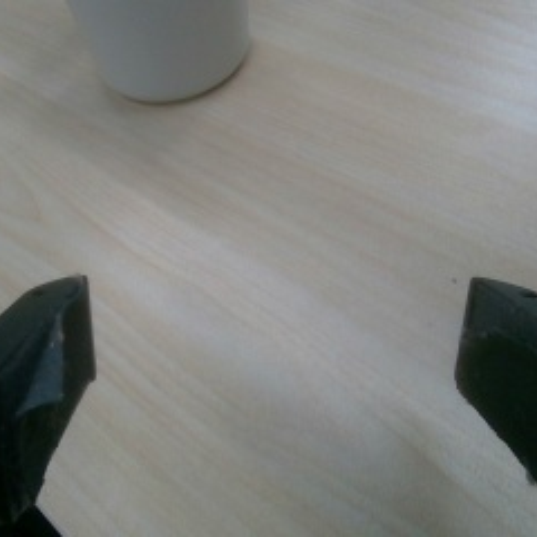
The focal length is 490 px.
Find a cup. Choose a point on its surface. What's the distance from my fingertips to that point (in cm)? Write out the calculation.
Where the fingertips would meet: pixel (268, 296), depth ≈ 11.2 cm
Cup: pixel (162, 43), depth ≈ 18.2 cm
Ahead = object depth − fingertip depth = 18.2 − 11.2 = 7.0 cm
Right of the fingertips ≈ -3.4 cm
Down from the fingertips ≈ -9.1 cm
Distance = √(ahead² + right² + down²) = √(7.0² + (-3.4)² + (-9.1)²) = 12.0 cm
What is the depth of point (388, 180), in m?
0.170
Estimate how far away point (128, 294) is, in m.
0.161
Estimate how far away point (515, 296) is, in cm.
8.3
